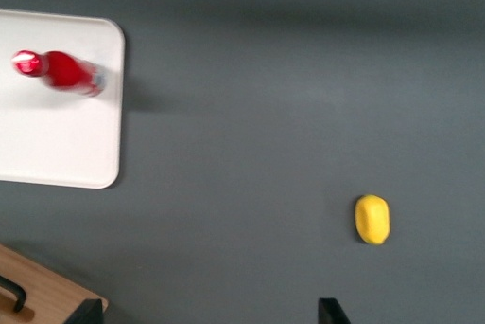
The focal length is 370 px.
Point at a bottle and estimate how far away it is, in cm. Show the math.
Location: (60, 70)
Endpoints: (52, 87), (65, 53)
Size in the image = sqrt((65 - 52)^2 + (87 - 53)^2) = 36 px
Actual size ≈ 4.6 cm
Distance = focal length * actual size / size in the image = 370 * 4.6 / 36 = 47.3 cm
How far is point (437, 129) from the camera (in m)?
0.593
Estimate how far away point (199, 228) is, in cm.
61.7
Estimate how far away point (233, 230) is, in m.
0.618
